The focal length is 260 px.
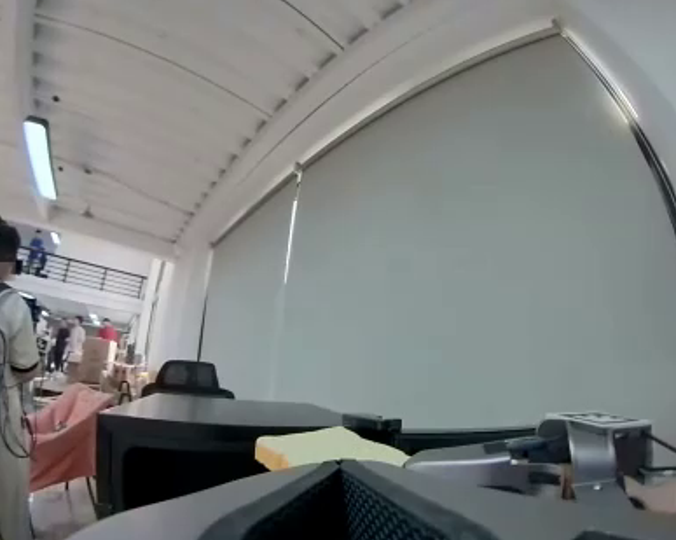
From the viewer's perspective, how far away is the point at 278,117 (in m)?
1.89

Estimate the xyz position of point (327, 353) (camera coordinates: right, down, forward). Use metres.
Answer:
(-0.052, 0.411, 1.257)

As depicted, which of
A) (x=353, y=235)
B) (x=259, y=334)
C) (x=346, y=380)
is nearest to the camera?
(x=346, y=380)

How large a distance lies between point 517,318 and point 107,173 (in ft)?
11.62

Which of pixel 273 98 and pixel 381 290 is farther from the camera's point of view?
pixel 273 98

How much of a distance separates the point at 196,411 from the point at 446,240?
3.203 feet

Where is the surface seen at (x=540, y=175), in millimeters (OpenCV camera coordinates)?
(700, -362, 811)

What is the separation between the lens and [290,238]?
1.82 m

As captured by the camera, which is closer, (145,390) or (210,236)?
(145,390)

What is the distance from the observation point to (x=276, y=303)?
5.661ft

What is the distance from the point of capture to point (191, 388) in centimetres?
127.8

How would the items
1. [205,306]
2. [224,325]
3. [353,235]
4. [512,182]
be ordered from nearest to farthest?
[512,182]
[353,235]
[224,325]
[205,306]

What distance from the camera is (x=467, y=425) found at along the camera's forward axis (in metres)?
0.71

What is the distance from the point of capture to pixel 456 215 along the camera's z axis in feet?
3.27

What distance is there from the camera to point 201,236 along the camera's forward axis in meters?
3.12

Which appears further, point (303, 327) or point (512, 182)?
point (303, 327)

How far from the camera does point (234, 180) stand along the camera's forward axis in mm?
2365

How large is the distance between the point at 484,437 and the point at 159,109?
2614 millimetres

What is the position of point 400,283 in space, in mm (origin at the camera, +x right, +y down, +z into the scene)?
(259, 53, 1082)

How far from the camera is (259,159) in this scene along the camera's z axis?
209.7cm

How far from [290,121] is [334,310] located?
1.38m

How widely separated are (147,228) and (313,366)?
11.352ft

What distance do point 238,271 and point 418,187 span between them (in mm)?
1759
